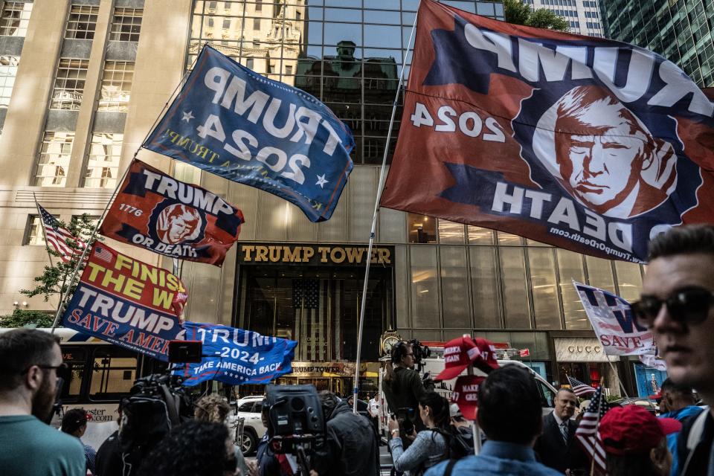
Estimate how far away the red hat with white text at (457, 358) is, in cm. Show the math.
Opposite edges: (435, 380), (476, 345)
Actual size ≈ 36.5 cm
Apparent size = √((476 - 435)² + (380 - 345)²) = 54 px
Focal length ≈ 460 px
Depth = focal length × actual size / apparent size = 460 × 36.5 / 54 = 310.9 cm
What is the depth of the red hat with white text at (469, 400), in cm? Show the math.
Opposite edges: (474, 374), (465, 418)
Actual size ≈ 28.5 cm
Apparent size = √((474 - 465)² + (418 - 374)²) = 45 px
Depth = focal length × actual size / apparent size = 460 × 28.5 / 45 = 291.3 cm
